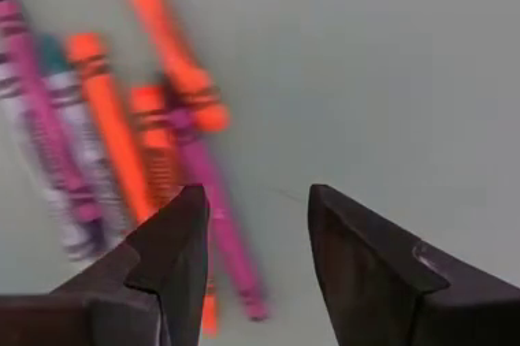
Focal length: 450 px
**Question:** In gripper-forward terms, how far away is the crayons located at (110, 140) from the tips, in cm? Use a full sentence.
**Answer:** Along the tool axis, the crayons located at (110, 140) sits beyond the tool tip by 2.7 cm.

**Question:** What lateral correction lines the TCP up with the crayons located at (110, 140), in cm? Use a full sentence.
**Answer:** The side offset from the fingertips to the crayons located at (110, 140) works out to 4.2 cm to the left.

